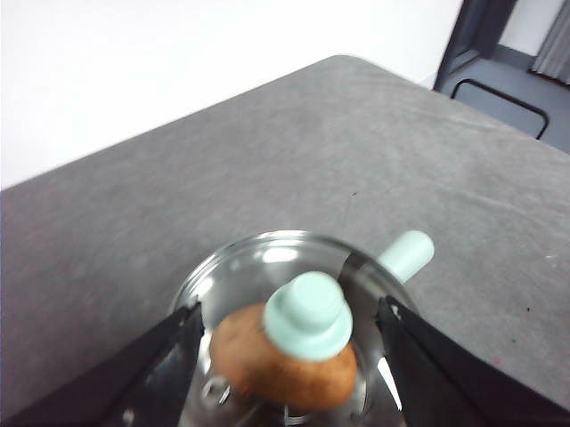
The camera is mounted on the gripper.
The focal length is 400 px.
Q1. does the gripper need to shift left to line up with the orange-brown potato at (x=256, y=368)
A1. yes

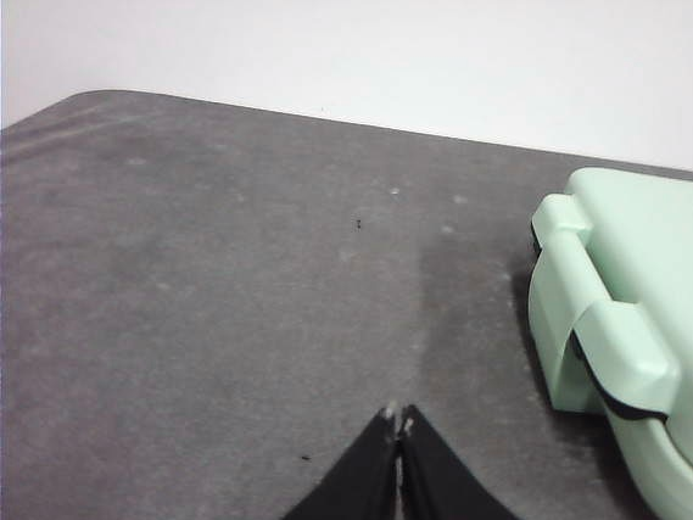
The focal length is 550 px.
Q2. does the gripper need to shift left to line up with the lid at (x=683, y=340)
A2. no

